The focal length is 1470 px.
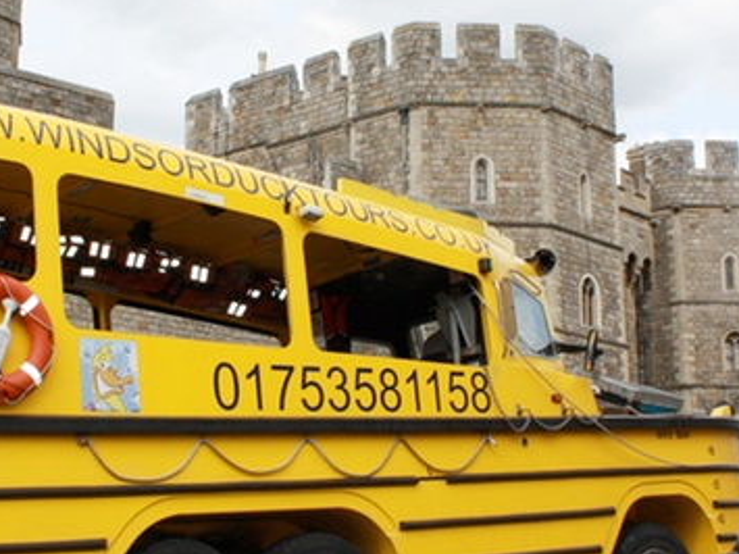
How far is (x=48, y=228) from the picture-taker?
25.6 feet

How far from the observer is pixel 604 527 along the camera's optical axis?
10.2m

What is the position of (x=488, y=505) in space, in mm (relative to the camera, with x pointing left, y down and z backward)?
(-761, 1464, -9444)

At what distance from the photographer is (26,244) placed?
836 centimetres

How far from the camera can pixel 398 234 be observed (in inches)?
386

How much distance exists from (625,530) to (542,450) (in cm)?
135

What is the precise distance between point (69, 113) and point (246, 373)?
17.0 metres

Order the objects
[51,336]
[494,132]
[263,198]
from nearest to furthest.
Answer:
[51,336]
[263,198]
[494,132]

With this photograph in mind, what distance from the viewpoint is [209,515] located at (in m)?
8.10

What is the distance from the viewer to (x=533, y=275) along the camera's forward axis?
11.1 metres

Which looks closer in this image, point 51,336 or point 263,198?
point 51,336

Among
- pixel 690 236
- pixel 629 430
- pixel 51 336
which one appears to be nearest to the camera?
pixel 51 336

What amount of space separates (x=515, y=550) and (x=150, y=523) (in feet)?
9.33

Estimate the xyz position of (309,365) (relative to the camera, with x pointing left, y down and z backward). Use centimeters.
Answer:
(36, 53, -872)

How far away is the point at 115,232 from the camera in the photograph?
9.17 m

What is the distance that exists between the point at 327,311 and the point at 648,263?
3610 centimetres

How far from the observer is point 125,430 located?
302 inches

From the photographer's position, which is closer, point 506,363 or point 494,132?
point 506,363

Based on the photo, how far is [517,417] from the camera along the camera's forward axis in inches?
388

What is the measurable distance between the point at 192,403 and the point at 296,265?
4.45 feet

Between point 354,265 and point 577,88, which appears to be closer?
point 354,265

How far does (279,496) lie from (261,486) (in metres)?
0.17

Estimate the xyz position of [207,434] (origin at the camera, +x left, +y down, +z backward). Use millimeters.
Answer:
(893, 864, -8040)
